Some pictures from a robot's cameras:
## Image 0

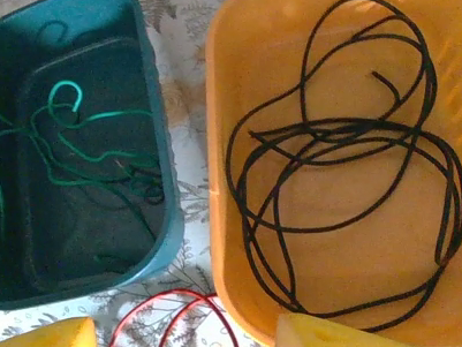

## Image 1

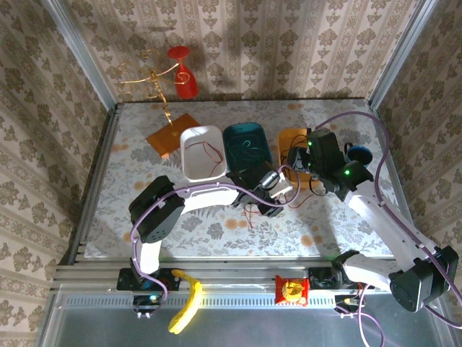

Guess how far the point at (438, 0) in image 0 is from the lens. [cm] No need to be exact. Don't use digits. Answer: Thirty centimetres
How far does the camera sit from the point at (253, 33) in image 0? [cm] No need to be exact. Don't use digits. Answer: Thirty-four centimetres
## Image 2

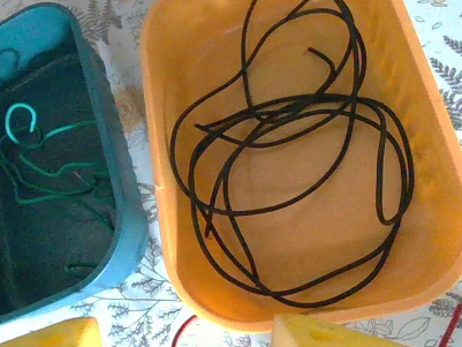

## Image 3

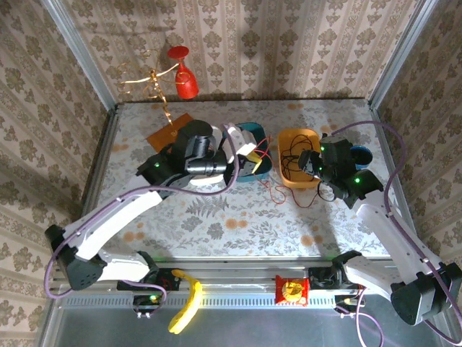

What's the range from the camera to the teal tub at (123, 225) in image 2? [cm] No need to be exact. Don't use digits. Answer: Twenty-seven centimetres
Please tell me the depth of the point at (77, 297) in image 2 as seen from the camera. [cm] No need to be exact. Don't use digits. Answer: Twenty-nine centimetres
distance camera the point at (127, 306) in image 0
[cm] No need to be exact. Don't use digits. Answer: Thirty-three centimetres
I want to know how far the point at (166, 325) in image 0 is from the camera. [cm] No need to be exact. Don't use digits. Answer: Thirty-two centimetres
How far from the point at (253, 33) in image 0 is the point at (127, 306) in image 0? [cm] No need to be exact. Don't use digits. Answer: Twenty-three centimetres
